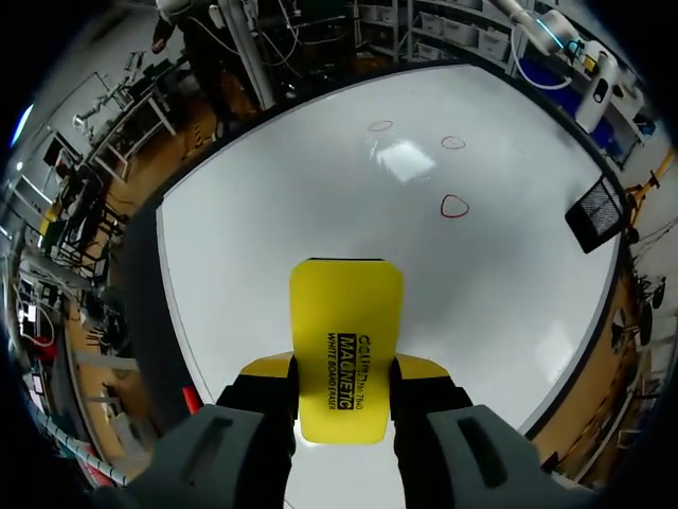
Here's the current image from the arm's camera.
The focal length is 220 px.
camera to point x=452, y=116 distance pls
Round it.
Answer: 29 centimetres
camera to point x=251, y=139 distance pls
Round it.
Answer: 31 centimetres
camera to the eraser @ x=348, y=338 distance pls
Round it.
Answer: 9 centimetres
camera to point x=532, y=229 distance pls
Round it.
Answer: 21 centimetres
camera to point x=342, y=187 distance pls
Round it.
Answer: 25 centimetres
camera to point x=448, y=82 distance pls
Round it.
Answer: 33 centimetres
